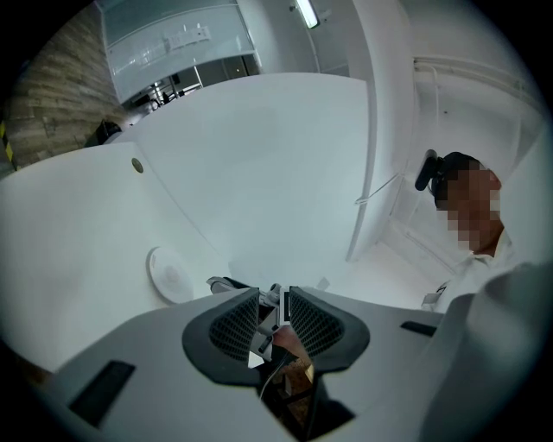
the spot at x=217, y=167-the plate at pixel x=168, y=274 closer to camera ... the plate at pixel x=168, y=274
distance from the spot at x=344, y=274 to the plate at pixel x=168, y=274 ... 94.2 inches
nearer the camera, the spot at x=344, y=274 or the spot at x=314, y=187 ... the spot at x=314, y=187
depth to the spot at x=264, y=322 ... 7.5 inches
measured distance the spot at x=264, y=322 to the spot at x=265, y=314 ... 0.6 inches
straight-line distance the spot at x=217, y=167 to the spot at x=314, y=187 ... 24.2 inches
the spot at x=282, y=272 z distance from camera ... 49.7 inches
nearer of the spot at x=238, y=156 and the spot at x=265, y=314 ... the spot at x=265, y=314
